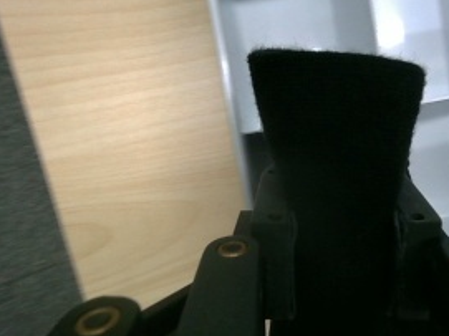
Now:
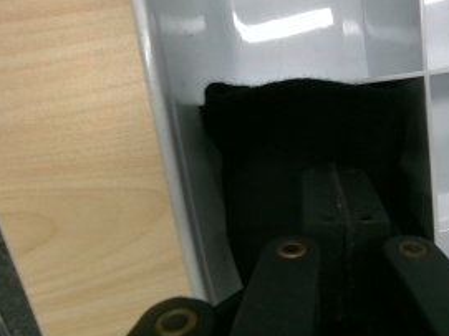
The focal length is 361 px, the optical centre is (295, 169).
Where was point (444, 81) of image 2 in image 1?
hidden
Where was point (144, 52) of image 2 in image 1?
[227, 98]
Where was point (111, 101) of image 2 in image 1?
[159, 134]
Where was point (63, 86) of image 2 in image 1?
[122, 124]
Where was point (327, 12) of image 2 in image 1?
hidden
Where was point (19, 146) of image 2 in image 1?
[85, 170]
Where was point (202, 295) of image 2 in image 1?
on the gripper
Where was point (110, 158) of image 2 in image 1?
[156, 177]
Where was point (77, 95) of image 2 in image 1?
[132, 130]
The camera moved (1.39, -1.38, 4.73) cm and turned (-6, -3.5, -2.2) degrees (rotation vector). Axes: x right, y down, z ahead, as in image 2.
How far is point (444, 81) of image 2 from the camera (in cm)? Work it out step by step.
In image 1: hidden, so can't triangulate
Estimated depth ~ 14.6 cm
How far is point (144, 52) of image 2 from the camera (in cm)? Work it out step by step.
In image 1: (227, 98)
Lens distortion: small
Corrected for the turn = (227, 98) rotated by (6, 3.5, 2.2) degrees = (252, 56)
Disparity in x = 252 - 144 = 108 px
Pixels from centre = 252 - 295 = -43 px
Depth = (focal length * move right - pixels from centre * move ahead) / disparity = (361 * 1.39 - (-43) * 4.73) / 108 = (501.79 - (-203.39)) / 108 = 705.18 / 108 = 6.5 cm
